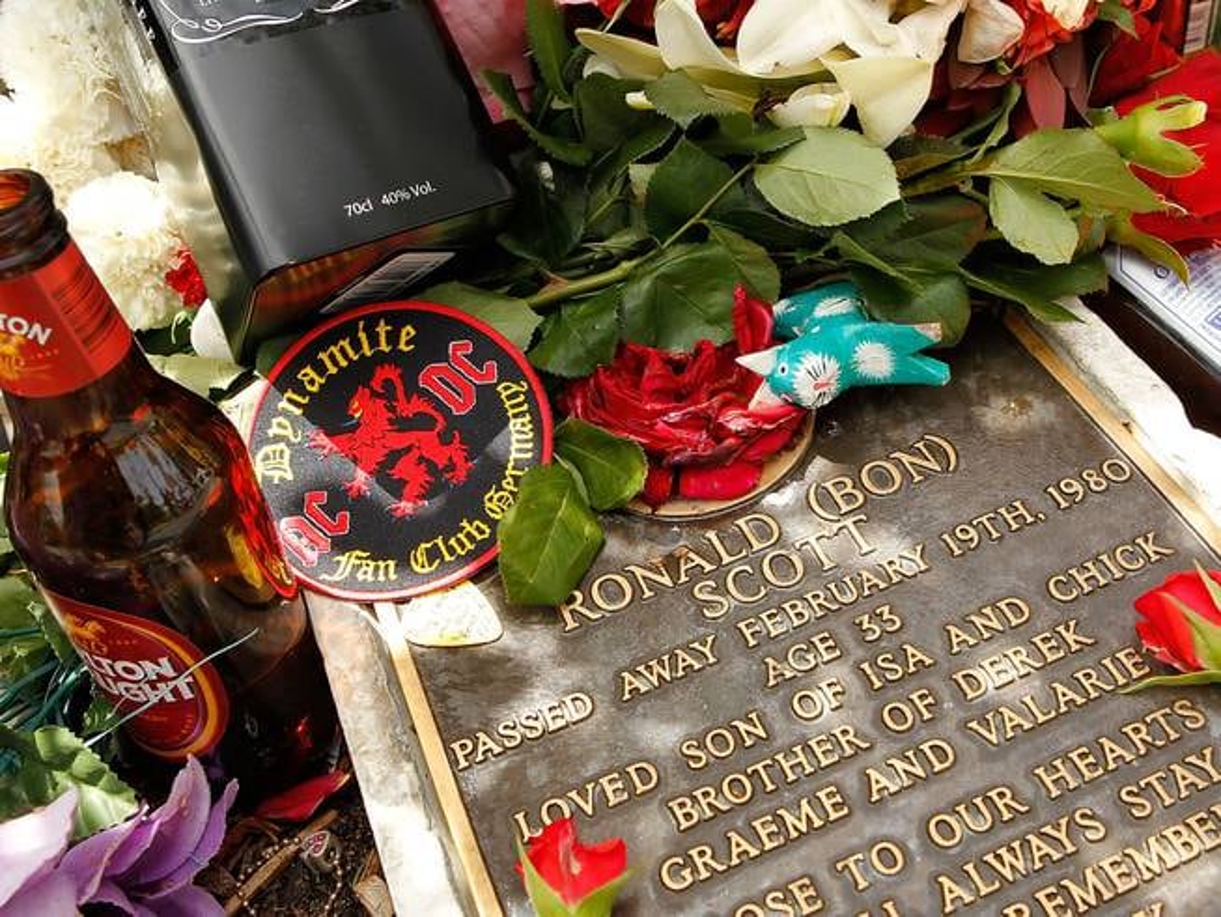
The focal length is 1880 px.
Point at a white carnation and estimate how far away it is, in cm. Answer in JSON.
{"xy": [129, 243], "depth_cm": 53.1}
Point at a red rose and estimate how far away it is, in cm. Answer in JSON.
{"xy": [691, 409], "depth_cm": 49.8}
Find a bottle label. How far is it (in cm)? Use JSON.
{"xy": [148, 678], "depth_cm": 46.1}
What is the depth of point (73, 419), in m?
0.43
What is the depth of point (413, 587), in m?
0.49
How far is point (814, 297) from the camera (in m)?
0.52
